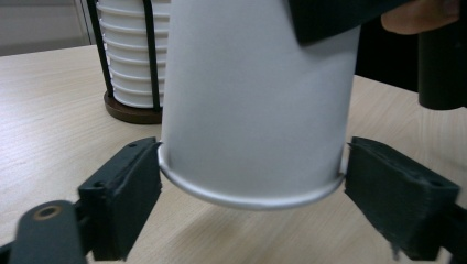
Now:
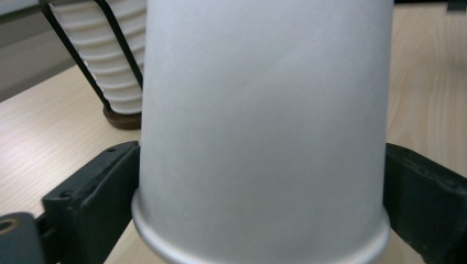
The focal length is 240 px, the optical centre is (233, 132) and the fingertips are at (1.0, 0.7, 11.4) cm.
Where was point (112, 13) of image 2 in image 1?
[151, 10]
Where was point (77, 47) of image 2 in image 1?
[103, 30]
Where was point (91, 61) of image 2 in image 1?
[113, 45]
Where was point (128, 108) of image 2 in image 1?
[131, 100]
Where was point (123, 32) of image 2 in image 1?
[155, 31]
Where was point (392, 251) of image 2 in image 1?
out of view
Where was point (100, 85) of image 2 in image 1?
[111, 70]
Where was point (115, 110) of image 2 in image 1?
[116, 98]
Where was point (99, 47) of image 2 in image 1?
[126, 36]
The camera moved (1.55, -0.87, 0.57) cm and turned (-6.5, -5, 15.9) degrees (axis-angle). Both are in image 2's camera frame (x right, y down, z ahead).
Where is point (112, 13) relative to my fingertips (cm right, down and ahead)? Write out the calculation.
In image 1: (151, 10)
Lens distortion: small
Without the rotation = (151, 10) rotated by (6.5, 5, -15.9) degrees = (135, 4)
Shift in x = 135 - 112 = 23 px
Pixels from centre = 135 - 233 = -98 px
Depth = (focal length * move right - pixels from centre * move ahead) / shift = (240 * 1.55 - (-98) * 0.57) / 23 = (372 - (-55.86)) / 23 = 427.86 / 23 = 18.6 cm
Right of the camera = (x - centre x) * depth / focal length = (112 - 233) * 18.6 / 240 = -9.4 cm
Down from the camera = (y - centre y) * depth / focal length = (13 - 132) * 18.6 / 240 = -9.2 cm
Offset = (right, down, depth) - fingertips = (-9.4, -9.2, 18.6) - (1.0, 0.7, 11.4) = (-10.4, -9.9, 7.2) cm
If I closed now, would that point be between the fingertips? no
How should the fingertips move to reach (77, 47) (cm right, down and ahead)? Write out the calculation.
In image 1: (103, 30)
Lens distortion: small
Without the rotation = (103, 30) rotated by (6.5, 5, -15.9) degrees = (97, 40)
Shift in x = 97 - 77 = 20 px
Pixels from centre = 97 - 233 = -136 px
Depth = (focal length * move right - pixels from centre * move ahead) / shift = (240 * 1.55 - (-136) * 0.57) / 20 = (372 - (-77.52)) / 20 = 449.52 / 20 = 22.5 cm
Right of the camera ≈ -14.8 cm
Down from the camera ≈ -8.0 cm
Offset = (right, down, depth) - fingertips = (-14.8, -8.0, 22.5) - (1.0, 0.7, 11.4) = (-15.8, -8.7, 11.1) cm
If I closed now, would that point be between the fingertips? no
